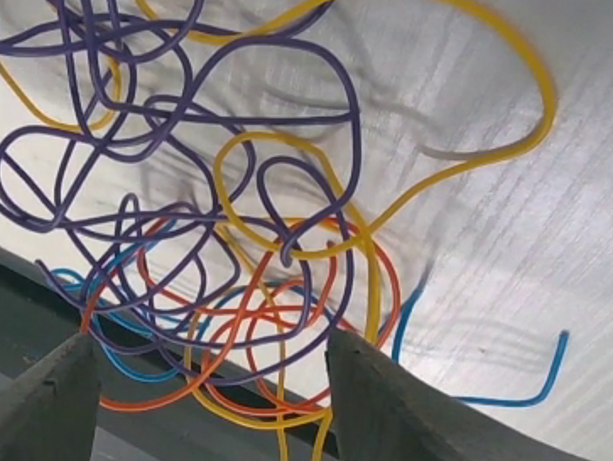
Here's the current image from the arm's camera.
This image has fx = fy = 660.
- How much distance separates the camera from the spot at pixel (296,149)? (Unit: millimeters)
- Approximately 170 mm.
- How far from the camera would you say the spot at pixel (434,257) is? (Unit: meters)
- 0.179 m.
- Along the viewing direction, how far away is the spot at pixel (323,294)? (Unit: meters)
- Estimated at 0.207 m.
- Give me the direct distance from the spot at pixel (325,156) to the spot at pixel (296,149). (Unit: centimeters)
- I get 0.8 cm.
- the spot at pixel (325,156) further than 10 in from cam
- no
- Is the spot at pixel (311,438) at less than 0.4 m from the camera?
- yes
